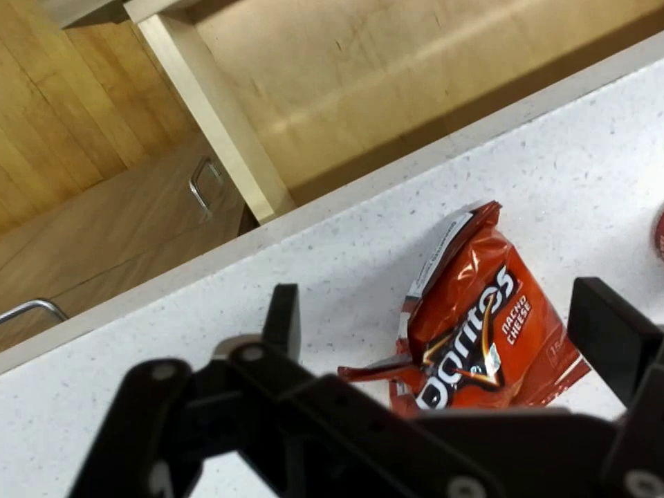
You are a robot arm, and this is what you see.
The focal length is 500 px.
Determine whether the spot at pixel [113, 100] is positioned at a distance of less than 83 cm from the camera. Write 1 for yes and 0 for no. 0
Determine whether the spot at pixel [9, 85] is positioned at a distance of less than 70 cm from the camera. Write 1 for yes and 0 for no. 0
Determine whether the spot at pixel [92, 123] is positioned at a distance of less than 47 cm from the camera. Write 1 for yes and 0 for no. 0
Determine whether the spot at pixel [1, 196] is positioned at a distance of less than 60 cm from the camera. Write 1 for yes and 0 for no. 0
